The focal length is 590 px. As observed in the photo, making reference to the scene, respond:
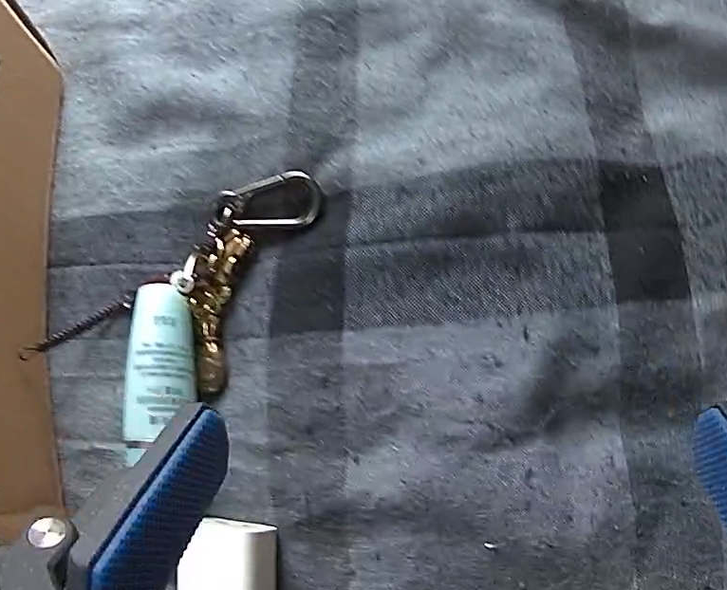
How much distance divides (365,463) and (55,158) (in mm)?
200

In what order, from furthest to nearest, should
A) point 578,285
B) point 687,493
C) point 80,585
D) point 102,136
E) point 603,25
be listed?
point 102,136 > point 603,25 > point 578,285 > point 687,493 > point 80,585

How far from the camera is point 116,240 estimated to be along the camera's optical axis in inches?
8.90

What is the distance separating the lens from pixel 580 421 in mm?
168

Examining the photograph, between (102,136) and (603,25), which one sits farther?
(102,136)

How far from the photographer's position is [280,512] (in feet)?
0.600

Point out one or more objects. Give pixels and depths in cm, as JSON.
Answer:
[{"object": "mint green tube", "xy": [157, 359], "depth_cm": 18.9}, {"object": "carabiner", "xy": [314, 201], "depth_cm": 21.3}]

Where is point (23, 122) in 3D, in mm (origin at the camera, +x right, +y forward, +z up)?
(-158, 225, 72)

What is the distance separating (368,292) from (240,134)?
3.48 inches

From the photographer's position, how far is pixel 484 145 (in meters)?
0.201

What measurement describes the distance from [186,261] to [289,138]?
62mm

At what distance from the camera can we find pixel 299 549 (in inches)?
6.99

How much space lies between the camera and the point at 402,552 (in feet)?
0.556

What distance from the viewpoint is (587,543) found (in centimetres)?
15.7

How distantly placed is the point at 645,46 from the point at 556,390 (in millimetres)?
144

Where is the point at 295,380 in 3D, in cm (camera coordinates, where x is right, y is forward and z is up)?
(-2.3, 19.4, -2.9)

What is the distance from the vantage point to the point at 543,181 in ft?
0.633

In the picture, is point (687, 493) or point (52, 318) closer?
point (687, 493)
